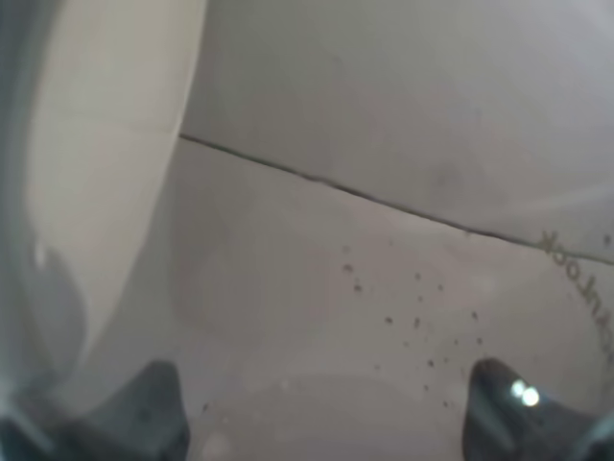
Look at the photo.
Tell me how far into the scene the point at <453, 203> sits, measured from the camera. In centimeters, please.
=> 27.4 cm
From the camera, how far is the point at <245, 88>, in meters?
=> 0.258 m
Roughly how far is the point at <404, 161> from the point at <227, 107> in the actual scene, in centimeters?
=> 8.4 cm
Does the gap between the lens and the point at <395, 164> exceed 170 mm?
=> Yes
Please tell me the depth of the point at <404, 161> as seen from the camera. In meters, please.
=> 0.270 m
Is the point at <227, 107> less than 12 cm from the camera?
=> No
